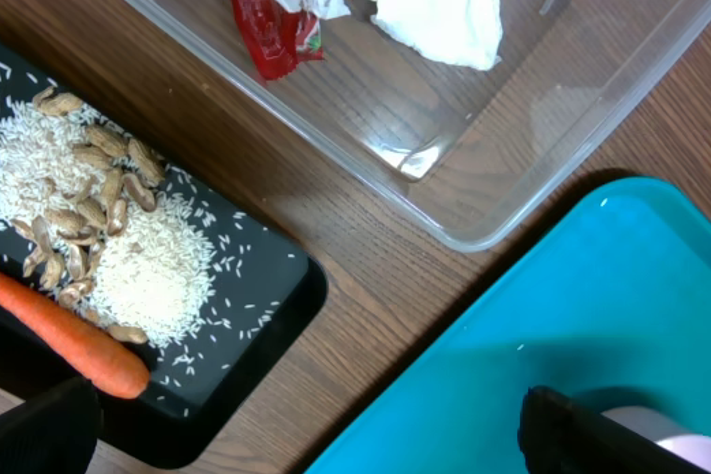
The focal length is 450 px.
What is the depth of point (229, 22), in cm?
25.0
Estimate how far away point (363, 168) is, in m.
0.194
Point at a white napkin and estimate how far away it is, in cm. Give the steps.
Pixel: (451, 28)
Edges: (389, 34), (501, 34)
Span in pixels = 501 - 389 = 112 px
Real span ≈ 6.6 cm
Distance = focal length × real span / span in pixels = 450 × 6.6 / 112 = 26.5 cm
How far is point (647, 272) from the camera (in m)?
0.314
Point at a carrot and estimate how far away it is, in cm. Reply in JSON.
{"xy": [96, 354], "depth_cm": 29.3}
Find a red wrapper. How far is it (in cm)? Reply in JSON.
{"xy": [280, 33], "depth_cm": 22.3}
